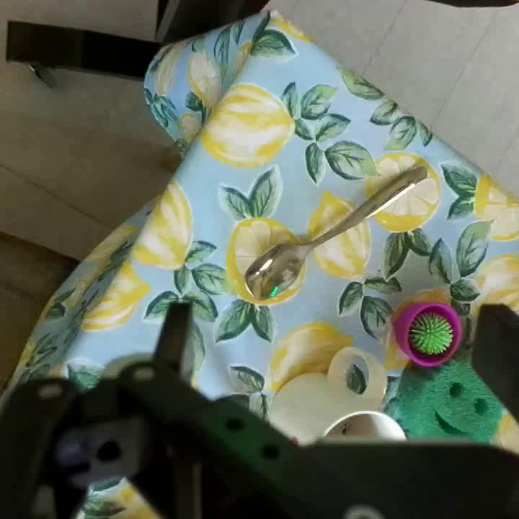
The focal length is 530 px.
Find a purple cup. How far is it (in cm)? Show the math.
Pixel: (402, 333)
Opposite edges: (392, 334), (462, 334)
Size in pixels = 462 − 392 = 70 px
Real size ≈ 6.4 cm
Depth = focal length × real size / size in pixels = 530 × 6.4 / 70 = 48.5 cm
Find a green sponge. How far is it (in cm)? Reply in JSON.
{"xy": [435, 401], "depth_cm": 48.1}
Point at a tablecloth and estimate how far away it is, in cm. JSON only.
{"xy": [308, 195], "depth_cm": 47.2}
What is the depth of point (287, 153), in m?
0.462
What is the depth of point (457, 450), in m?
0.094
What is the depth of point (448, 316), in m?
0.488
